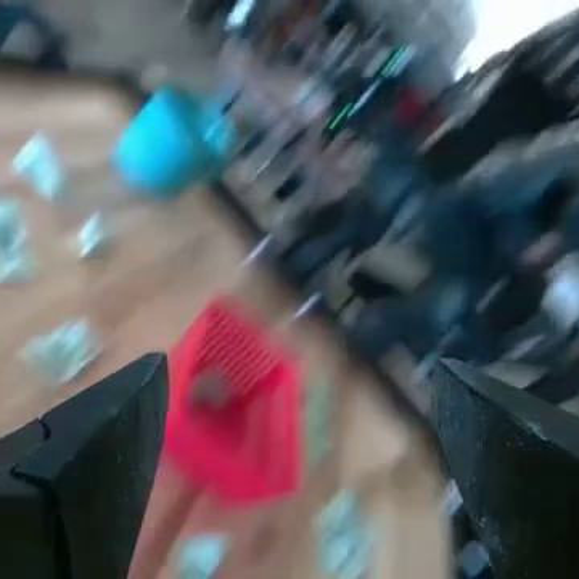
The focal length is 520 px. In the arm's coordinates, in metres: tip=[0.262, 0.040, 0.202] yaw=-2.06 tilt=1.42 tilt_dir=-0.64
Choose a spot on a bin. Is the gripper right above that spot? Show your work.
Bin: at (232, 401)
Spot straight below the gripper: left of the image
Offset right in the image ≈ 0.151 m
Offset up in the image ≈ 0.258 m
Image right, in the arm's axes = (cos(yaw), sin(yaw)) = (cos(-2.06), sin(-2.06)) = (-0.470, -0.883)
Image up, in the arm's axes = (-sin(yaw), cos(yaw)) = (0.883, -0.470)
Move = offset right × image right + offset up × image up = 0.151 × (-0.470, -0.883) + 0.258 × (0.883, -0.470) = (0.157, -0.255) m
New position = tip + move = (0.262, 0.040) + (0.157, -0.255) = (0.419, -0.215) m
Length of the move = √(0.157² + (-0.255)²) = 0.299 m
Lined up (within 0.02 m)? 0.299 ≥ 0.02, so no
